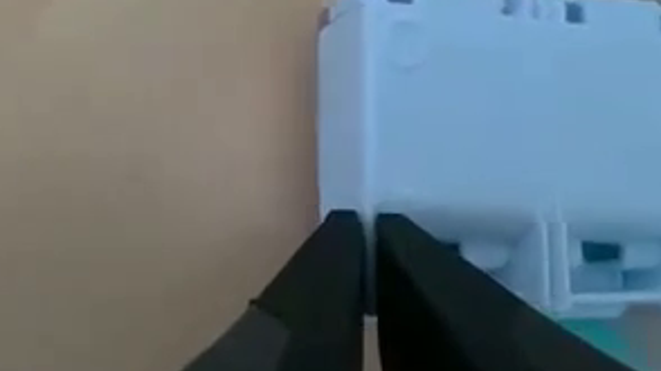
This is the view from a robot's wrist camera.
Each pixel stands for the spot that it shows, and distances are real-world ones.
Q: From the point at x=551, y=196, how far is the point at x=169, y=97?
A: Roughly 0.067 metres in a straight line.
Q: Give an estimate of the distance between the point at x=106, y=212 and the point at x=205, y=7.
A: Roughly 0.041 metres.
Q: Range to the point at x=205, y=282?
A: 0.127 metres, roughly.
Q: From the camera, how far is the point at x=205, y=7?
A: The point at x=205, y=7 sits about 0.131 metres away.
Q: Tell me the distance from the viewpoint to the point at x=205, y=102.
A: It's roughly 0.129 metres from the lens.
